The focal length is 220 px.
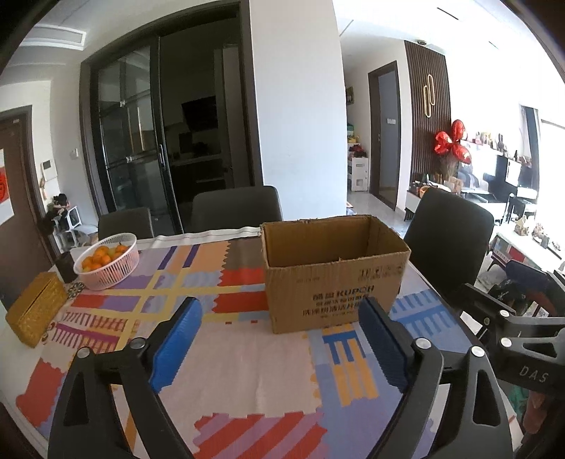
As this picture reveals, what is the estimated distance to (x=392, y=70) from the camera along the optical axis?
1.96m

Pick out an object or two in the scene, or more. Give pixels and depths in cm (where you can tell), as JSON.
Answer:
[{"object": "patterned bench", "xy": [232, 357], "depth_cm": 32.2}, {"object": "yellow woven box", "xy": [35, 312]}]

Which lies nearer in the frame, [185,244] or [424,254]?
[185,244]

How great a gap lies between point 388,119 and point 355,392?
3676 mm

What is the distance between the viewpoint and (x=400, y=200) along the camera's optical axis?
253.0cm

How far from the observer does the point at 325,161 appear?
55.63 inches

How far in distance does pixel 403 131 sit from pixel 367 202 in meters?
1.26

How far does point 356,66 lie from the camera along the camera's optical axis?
8.821ft

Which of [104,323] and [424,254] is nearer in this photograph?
[104,323]

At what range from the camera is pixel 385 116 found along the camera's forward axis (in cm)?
281.0

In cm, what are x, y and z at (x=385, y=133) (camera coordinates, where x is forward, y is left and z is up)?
(295.6, -174.6, 175.3)

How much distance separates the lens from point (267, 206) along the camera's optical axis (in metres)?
0.87

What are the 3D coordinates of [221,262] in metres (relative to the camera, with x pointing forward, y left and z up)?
(0.587, 0.162, -0.061)

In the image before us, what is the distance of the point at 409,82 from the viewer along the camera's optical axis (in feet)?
5.46

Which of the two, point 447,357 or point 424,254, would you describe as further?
point 424,254

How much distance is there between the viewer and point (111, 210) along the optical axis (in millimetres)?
1566

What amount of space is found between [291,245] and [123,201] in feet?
6.15

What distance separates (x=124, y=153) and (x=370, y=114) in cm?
344.1
